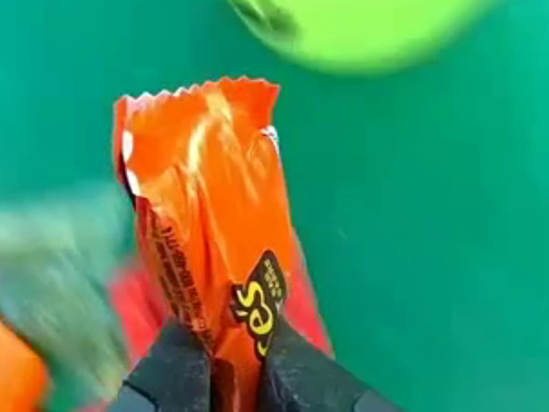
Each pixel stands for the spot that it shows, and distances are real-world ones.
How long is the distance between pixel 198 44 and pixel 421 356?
15.1 cm

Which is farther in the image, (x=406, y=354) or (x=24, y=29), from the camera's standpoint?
(x=24, y=29)

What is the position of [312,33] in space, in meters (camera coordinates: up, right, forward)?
(0.058, 0.012, 0.209)

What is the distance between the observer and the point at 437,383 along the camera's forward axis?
0.736ft

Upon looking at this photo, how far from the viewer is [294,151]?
0.240 m

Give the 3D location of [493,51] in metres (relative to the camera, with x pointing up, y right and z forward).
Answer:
(0.058, 0.082, 0.244)

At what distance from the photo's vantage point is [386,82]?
243 millimetres

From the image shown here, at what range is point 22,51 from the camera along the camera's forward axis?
0.820 ft

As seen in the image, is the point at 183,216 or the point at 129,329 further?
the point at 129,329

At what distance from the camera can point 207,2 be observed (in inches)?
9.87

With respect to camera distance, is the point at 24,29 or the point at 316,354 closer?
the point at 316,354

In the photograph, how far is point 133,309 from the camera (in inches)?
8.72

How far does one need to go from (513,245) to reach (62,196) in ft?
0.579

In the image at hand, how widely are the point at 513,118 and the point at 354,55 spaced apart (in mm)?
64

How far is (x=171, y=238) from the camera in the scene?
0.082 meters

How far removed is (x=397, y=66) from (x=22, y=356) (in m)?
0.186

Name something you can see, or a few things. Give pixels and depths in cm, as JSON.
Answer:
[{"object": "orange wrapped candy", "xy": [200, 195], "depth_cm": 8.6}, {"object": "orange candy packet", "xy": [227, 314], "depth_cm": 8.5}]

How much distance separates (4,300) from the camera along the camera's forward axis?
8.98 inches
